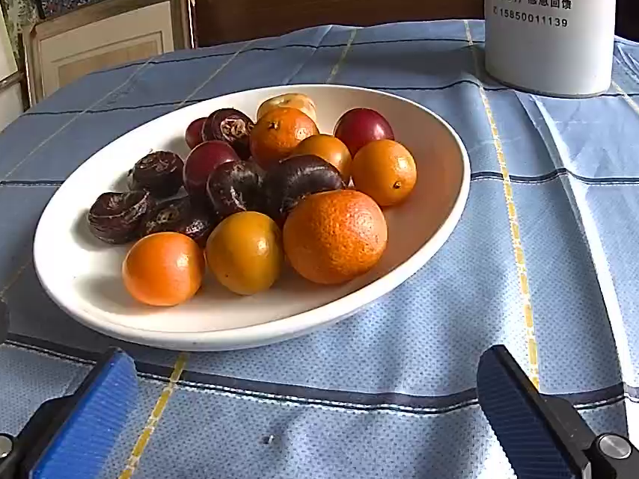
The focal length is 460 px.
The width of the large orange at (336, 234) is 4.5 cm.
Between the white plate at (78, 271) and the large orange at (336, 234), the nearer to the camera turns out to be the large orange.
Measured point to point, the large orange at (336, 234) and the white plate at (78, 271) are 14.8 cm apart.
